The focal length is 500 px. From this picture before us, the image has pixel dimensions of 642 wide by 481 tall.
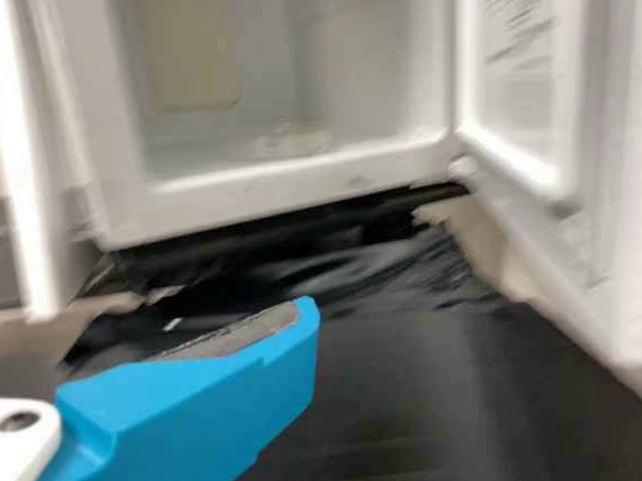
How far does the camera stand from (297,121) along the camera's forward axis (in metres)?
0.63

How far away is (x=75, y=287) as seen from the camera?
34.7cm

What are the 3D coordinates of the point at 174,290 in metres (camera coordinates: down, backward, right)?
(0.036, -0.362, -0.106)

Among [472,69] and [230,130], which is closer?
[472,69]

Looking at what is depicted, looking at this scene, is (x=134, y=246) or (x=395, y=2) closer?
(x=134, y=246)

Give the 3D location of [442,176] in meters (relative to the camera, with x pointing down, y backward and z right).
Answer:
(-0.058, -0.465, 0.111)

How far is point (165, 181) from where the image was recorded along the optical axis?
1.045 ft

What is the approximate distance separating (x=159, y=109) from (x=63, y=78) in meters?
0.30

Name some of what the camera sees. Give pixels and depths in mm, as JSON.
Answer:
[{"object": "crumpled black sheet", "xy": [374, 272], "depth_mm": 381}]

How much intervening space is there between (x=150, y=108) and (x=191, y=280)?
283 millimetres

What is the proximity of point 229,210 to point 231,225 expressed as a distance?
0.02 metres

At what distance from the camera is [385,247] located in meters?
0.41

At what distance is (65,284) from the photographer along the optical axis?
0.33 m

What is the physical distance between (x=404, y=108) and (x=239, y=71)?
220 millimetres

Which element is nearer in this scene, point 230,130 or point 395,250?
point 395,250

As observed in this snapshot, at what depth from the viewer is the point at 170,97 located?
0.56 metres

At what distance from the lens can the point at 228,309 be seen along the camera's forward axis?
348 mm

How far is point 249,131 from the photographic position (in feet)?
2.02
